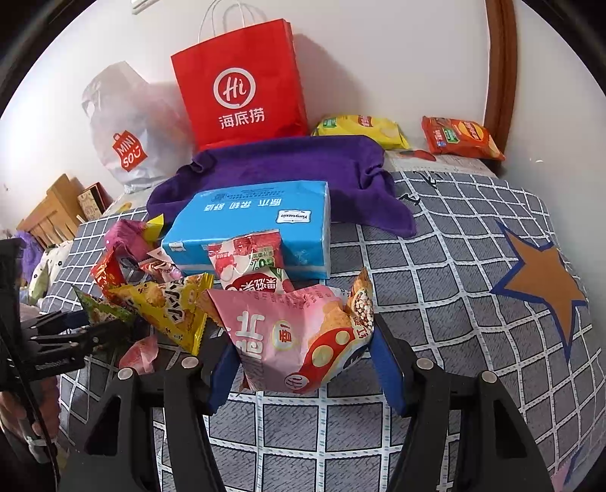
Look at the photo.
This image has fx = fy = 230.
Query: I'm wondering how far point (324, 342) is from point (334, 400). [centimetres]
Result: 6.9 centimetres
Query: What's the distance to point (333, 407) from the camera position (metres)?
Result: 0.130 metres
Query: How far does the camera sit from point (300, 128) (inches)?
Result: 15.2 inches
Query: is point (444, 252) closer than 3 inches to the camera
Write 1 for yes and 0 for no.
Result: 0
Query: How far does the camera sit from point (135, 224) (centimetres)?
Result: 23.6 centimetres
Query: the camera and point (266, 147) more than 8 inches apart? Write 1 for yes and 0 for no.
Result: 1
